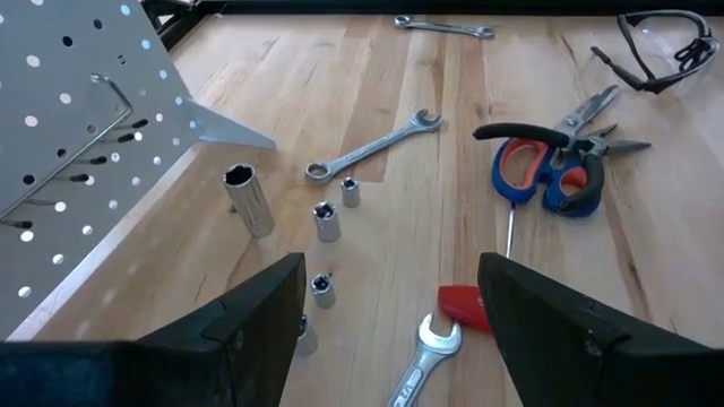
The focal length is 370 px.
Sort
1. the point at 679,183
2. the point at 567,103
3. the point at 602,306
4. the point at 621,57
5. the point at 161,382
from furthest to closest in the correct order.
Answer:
1. the point at 621,57
2. the point at 567,103
3. the point at 679,183
4. the point at 602,306
5. the point at 161,382

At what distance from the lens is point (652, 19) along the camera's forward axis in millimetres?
440

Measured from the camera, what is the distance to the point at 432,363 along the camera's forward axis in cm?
20.4

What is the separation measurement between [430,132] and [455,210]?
95 millimetres

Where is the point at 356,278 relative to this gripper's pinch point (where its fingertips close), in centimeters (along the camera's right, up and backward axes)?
(-1.5, -2.9, -13.5)

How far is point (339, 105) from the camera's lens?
1.232 ft

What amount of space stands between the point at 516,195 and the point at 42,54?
12.64 inches

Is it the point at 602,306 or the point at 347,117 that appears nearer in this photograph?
the point at 602,306

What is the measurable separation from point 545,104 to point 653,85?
0.281 ft

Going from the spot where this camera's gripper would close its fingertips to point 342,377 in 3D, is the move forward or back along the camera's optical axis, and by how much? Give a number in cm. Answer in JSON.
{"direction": "forward", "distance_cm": 9.5}

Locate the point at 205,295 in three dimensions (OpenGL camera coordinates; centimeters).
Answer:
(-10.6, -6.0, -24.4)

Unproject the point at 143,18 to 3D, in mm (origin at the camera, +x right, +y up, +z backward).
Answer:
(-167, 142, -273)

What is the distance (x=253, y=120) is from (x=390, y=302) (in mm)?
239

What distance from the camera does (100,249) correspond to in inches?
10.83

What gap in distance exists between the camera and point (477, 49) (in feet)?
1.42

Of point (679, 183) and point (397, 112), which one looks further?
point (397, 112)

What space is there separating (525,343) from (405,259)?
0.17 metres

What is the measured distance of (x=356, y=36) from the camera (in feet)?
1.55

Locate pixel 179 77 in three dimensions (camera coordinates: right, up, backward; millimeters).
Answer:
(-158, 110, -310)

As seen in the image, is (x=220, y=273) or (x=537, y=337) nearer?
(x=537, y=337)

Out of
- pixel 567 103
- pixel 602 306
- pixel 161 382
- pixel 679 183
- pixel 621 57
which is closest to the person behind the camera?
pixel 161 382

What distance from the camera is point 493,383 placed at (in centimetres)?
19.7

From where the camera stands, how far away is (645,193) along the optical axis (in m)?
0.27

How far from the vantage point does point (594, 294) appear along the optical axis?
22.6 centimetres

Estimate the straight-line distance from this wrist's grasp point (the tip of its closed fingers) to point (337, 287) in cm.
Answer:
13.9

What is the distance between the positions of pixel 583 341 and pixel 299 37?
0.50m

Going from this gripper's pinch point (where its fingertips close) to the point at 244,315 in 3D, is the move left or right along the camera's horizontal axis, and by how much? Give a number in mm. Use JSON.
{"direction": "left", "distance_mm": 32}
